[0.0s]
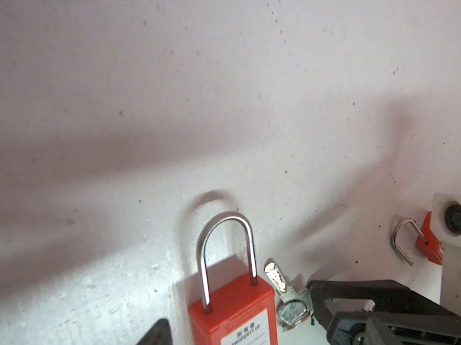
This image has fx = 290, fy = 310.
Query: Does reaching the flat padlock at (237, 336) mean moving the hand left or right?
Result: Left.
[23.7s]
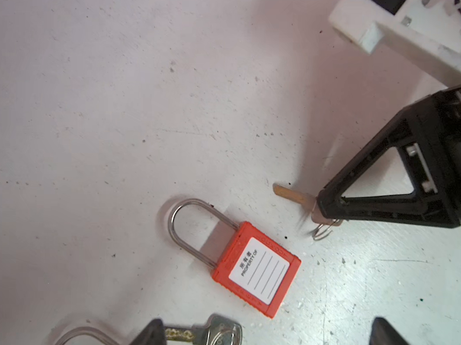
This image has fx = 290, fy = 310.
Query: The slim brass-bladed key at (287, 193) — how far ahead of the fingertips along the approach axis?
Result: 12.5 cm.
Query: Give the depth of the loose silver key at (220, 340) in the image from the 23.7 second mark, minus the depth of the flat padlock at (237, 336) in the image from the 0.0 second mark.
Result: 4.7 cm.
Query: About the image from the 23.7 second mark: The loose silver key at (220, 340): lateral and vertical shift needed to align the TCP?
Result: Left 2.8 cm, then down 8.2 cm.
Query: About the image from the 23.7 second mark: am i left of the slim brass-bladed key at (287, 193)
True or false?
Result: True.
